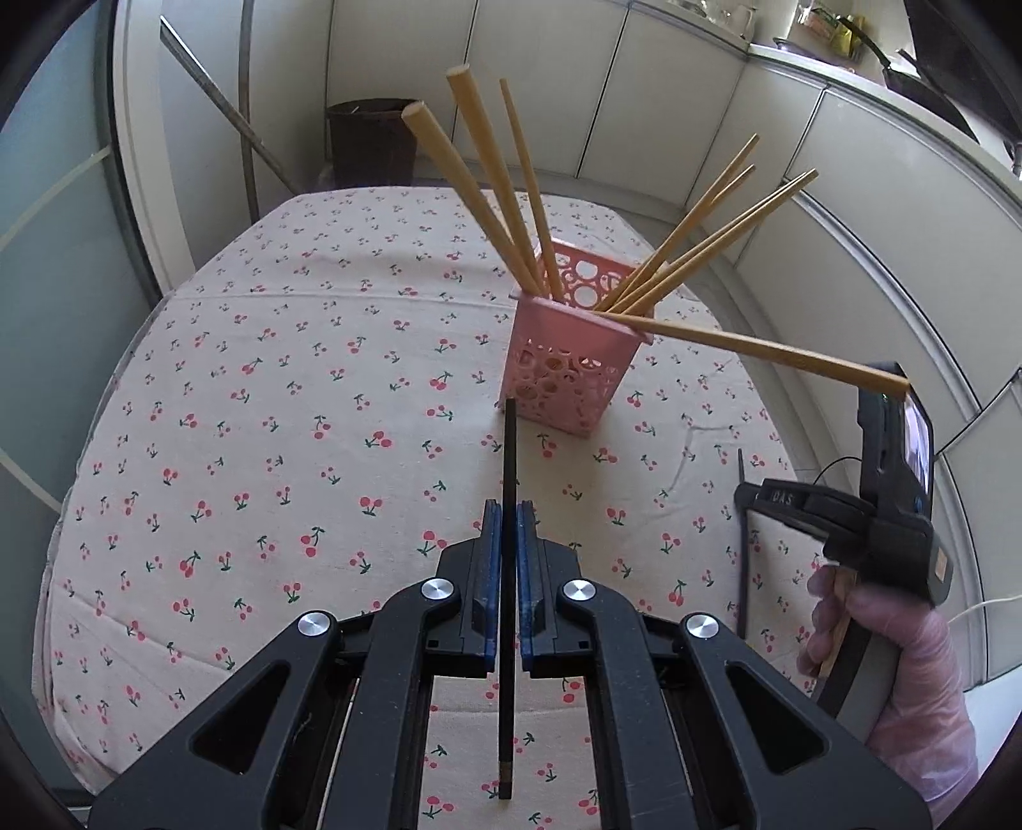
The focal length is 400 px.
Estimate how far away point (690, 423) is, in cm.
30.2
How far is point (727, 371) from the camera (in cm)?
35.7
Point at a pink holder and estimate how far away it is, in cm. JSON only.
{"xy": [569, 358], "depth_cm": 21.9}
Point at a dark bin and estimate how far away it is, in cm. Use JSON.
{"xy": [374, 145], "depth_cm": 71.8}
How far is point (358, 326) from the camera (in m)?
0.299
